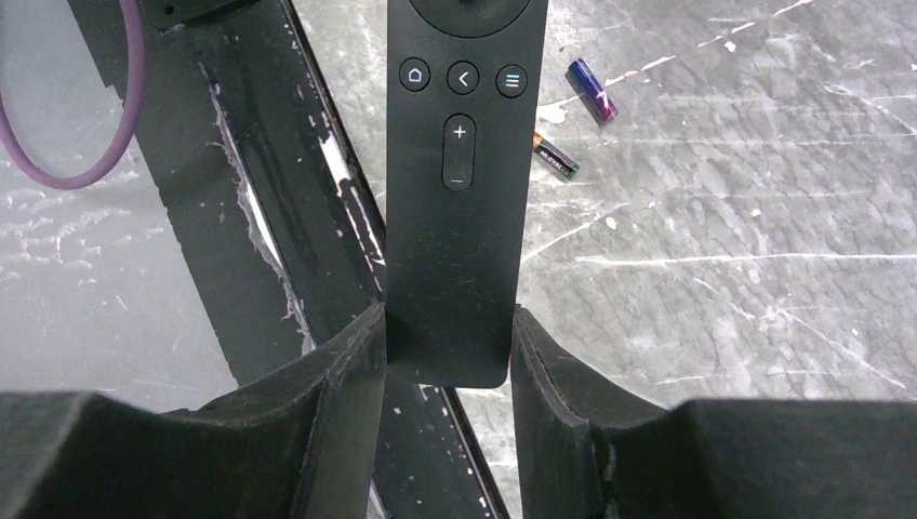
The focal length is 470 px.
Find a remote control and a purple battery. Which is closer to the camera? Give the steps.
Remote control: at (466, 43), depth ≈ 11.2 cm
Purple battery: at (577, 69), depth ≈ 29.8 cm
Compare the depths: 11.2 < 29.8
Answer: remote control
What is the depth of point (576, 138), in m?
0.304
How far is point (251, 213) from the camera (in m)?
0.297
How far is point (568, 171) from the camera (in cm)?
29.5
